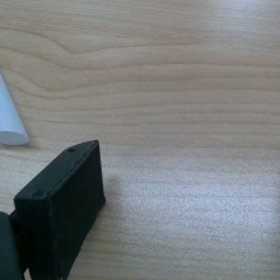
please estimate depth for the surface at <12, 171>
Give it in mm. 118
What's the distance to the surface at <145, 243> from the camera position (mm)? 97
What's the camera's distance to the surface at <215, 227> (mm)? 97
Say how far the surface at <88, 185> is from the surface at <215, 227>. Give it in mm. 49
